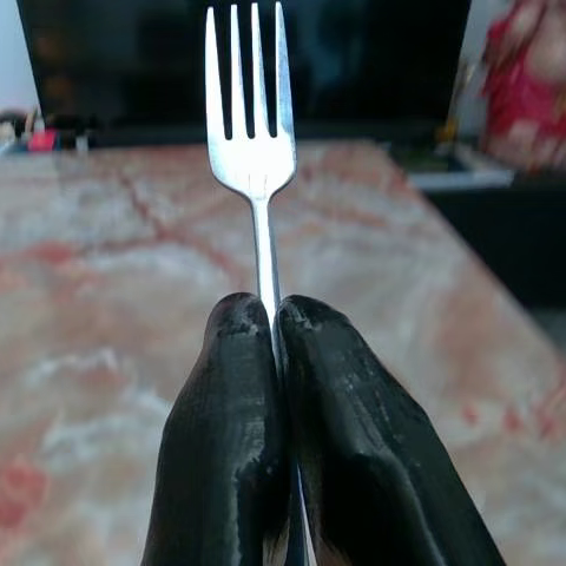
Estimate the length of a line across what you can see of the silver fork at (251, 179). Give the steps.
Actual span ≈ 1.9 cm
Endpoints: (221, 182), (293, 176)
Span in pixels = √((293 - 221)² + (182 - 176)²) = 72 px
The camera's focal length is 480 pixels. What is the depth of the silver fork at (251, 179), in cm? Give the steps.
Depth = focal length · actual span / span in pixels = 480 · 1.9 / 72 = 12.7 cm
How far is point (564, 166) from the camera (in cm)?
106.1
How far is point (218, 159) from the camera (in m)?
0.13
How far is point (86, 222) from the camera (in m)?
0.55
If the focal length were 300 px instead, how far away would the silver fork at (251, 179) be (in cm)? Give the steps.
Depth = focal length · actual span / span in pixels = 300 · 1.9 / 72 = 7.9 cm
